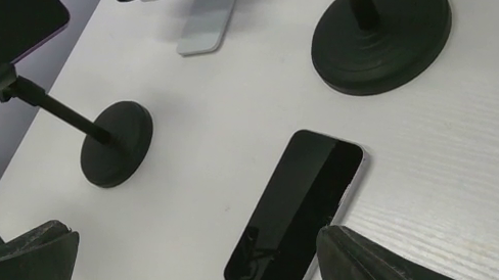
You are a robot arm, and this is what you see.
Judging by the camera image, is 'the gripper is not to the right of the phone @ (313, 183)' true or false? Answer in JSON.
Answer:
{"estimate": "true"}
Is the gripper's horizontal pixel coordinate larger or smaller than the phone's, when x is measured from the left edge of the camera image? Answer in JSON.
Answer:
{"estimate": "smaller"}
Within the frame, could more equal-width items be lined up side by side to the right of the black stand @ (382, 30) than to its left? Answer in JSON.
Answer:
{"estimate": "no"}
